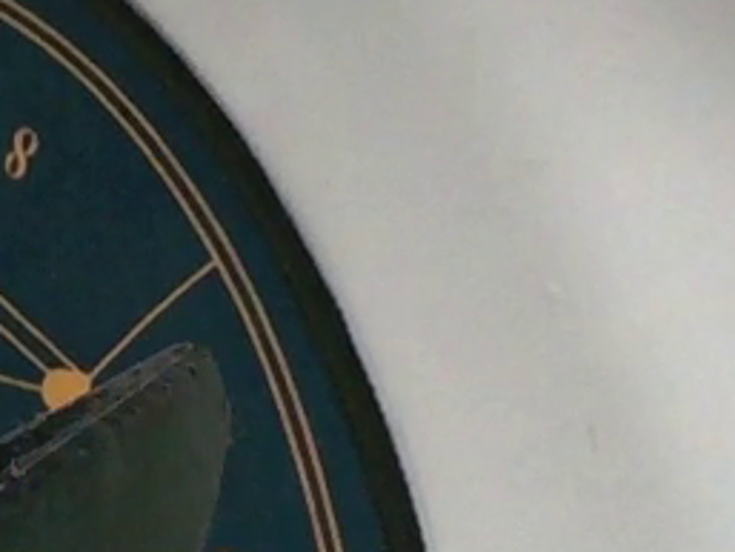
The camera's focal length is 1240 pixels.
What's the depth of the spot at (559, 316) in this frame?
30.5 cm
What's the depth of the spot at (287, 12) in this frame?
35.7 cm
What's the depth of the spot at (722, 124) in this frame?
28.3 cm
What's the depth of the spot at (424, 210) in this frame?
32.8 cm
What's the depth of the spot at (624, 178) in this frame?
29.7 cm
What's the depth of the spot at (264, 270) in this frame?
35.0 cm
